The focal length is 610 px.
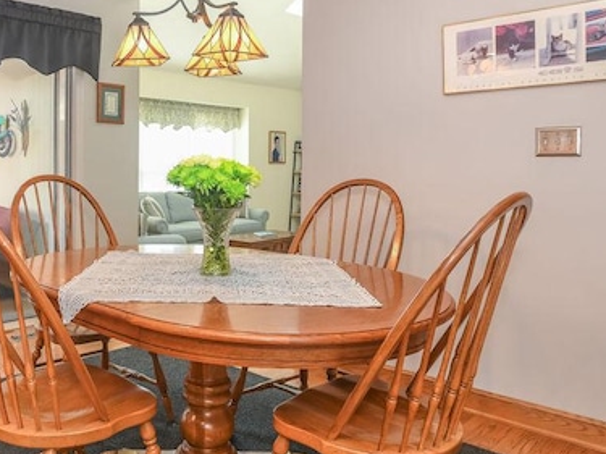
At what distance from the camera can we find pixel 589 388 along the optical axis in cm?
257

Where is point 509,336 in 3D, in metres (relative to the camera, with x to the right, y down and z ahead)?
(0.87, 0.46, 2.74)

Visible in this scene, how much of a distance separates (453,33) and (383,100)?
0.46 metres

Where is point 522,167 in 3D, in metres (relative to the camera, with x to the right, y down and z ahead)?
(0.91, -0.26, 2.64)

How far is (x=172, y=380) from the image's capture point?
293 centimetres

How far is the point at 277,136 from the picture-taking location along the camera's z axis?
30.4 feet

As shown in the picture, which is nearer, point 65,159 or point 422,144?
point 422,144

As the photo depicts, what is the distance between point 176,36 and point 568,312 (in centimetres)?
515

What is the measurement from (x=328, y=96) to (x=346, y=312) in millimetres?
1891

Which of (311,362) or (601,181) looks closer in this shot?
(311,362)

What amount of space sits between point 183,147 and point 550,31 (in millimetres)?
6234

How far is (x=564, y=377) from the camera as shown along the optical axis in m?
2.62

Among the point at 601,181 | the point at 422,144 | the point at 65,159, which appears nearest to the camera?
the point at 601,181

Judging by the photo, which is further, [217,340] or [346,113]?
[346,113]

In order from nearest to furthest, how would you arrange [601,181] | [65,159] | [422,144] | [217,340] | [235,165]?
[217,340] → [235,165] → [601,181] → [422,144] → [65,159]

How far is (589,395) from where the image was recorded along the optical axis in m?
2.57

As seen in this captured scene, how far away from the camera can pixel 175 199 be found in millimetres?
7574

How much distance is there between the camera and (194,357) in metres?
1.39

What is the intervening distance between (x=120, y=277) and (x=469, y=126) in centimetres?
170

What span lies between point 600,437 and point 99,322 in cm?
197

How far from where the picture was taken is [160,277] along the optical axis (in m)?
1.86

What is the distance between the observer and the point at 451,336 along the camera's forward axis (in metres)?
1.42

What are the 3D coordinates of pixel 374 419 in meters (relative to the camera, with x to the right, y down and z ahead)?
(0.17, 0.48, 1.60)
